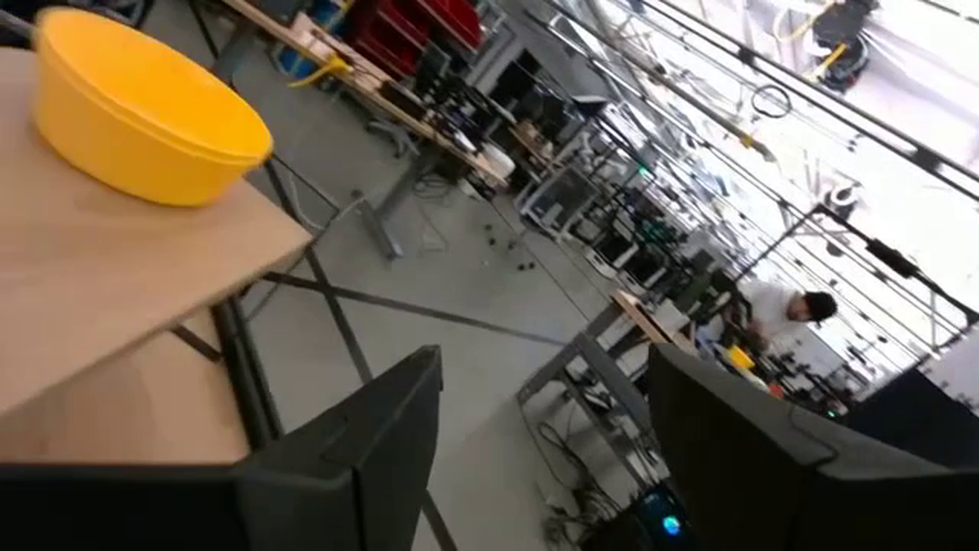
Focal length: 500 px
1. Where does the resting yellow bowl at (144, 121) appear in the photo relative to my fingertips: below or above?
The resting yellow bowl at (144, 121) appears above the fingertips in the photo.
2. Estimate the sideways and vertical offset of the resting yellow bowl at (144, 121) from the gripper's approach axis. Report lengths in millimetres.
It's 185 millimetres to the left and 43 millimetres up in the gripper's frame.
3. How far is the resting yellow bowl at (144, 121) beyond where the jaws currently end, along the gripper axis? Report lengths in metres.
About 0.162 metres.
